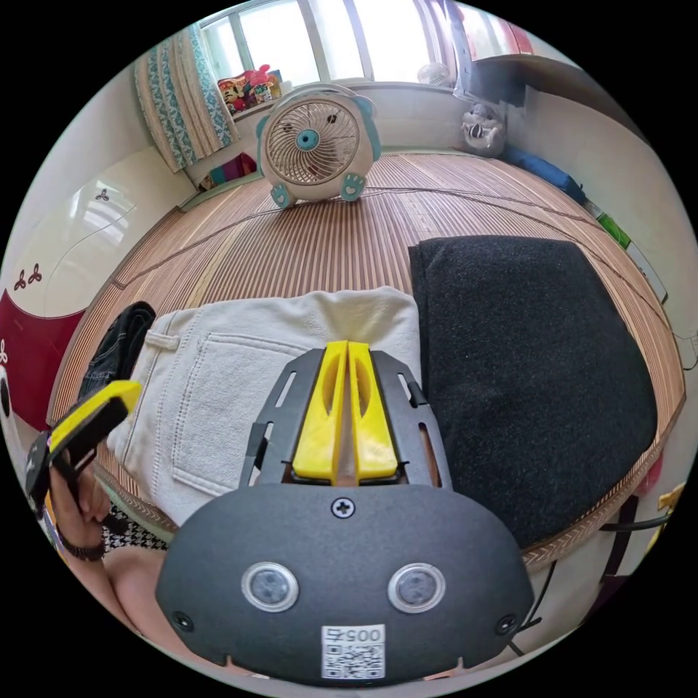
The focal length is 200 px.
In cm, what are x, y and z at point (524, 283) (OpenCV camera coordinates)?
(19.7, -7.8, 17.3)

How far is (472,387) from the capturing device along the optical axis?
14.6 cm

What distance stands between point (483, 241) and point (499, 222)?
19.6 cm

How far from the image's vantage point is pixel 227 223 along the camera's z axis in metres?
0.480

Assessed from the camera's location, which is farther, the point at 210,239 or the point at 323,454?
the point at 210,239

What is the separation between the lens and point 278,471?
5.7cm

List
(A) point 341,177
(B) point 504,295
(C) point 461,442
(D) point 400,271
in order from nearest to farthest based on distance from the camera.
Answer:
(C) point 461,442 < (B) point 504,295 < (D) point 400,271 < (A) point 341,177

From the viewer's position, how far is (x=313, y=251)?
1.019ft

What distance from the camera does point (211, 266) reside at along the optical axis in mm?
346

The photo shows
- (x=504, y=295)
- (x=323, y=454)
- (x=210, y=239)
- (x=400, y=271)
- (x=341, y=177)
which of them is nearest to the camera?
(x=323, y=454)

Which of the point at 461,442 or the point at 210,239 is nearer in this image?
the point at 461,442

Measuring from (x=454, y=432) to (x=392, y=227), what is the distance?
334 mm

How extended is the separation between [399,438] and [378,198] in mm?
505

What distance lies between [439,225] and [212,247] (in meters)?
0.518

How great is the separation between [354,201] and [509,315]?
0.422 meters

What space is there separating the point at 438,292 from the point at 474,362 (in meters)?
0.082

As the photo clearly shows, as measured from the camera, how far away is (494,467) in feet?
0.369

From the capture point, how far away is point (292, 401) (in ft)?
0.266

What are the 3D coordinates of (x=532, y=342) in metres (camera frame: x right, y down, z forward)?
(0.174, -0.010, 0.149)

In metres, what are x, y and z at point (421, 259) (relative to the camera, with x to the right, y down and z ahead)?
(0.086, -0.113, 0.226)

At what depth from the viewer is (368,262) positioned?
0.901 ft

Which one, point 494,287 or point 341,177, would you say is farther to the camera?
point 341,177

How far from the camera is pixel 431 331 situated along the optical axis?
6.87 inches
